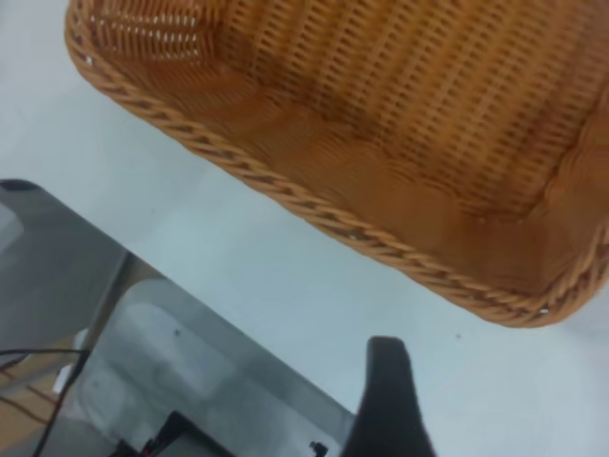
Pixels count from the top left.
Between the spot at pixel 62,303 and the basket near 314,209, what's closest to the camera? Reply in plain English.
Answer: Between the spot at pixel 62,303 and the basket near 314,209, the one more in the foreground is the basket near 314,209.
Give an estimate of the distance between the spot at pixel 569,212 and the basket near 314,209. Report lengths in centimetres. Reply in plain English.
Answer: The actual distance between the spot at pixel 569,212 and the basket near 314,209 is close to 12.4 centimeters.
Which of these two is further from the camera: the spot at pixel 264,295, the spot at pixel 90,242? Reply in plain English.
Answer: Comparing the spot at pixel 90,242 and the spot at pixel 264,295, the more distant object is the spot at pixel 90,242.
closer one? the spot at pixel 153,74 / the spot at pixel 74,294
Reply in plain English.
Answer: Of the two, the spot at pixel 153,74 and the spot at pixel 74,294, the one nearest the camera is the spot at pixel 153,74.
I'd like to know which is nearer the camera: the spot at pixel 102,425 or the spot at pixel 569,212. Reply in plain English.
Answer: Of the spot at pixel 102,425 and the spot at pixel 569,212, the shallower in depth is the spot at pixel 569,212.
For the log: distance between the spot at pixel 62,303 and the spot at pixel 153,74? Report lengths in centimetres. Reply in plain English.
Answer: Going straight from the spot at pixel 62,303 to the spot at pixel 153,74 covers 103.4 centimeters.
